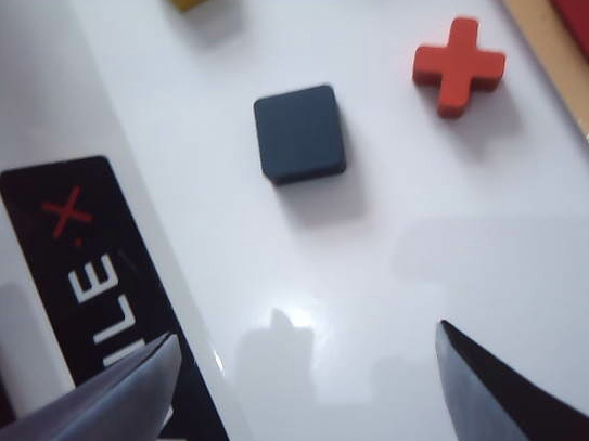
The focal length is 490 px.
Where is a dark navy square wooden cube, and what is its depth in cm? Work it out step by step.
Position in the image: (298, 127)
Edges: (291, 93), (307, 178)
Apparent size = sqrt((307 - 291)**2 + (178 - 93)**2) = 86 px
Physical size ~ 3.5 cm
Distance from the camera = focal length * physical size / apparent size = 490 * 3.5 / 86 = 19.9 cm
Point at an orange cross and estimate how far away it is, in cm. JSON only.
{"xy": [457, 67], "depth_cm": 19.1}
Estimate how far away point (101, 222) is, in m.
0.265
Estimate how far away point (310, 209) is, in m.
0.207
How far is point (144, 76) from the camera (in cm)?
21.8
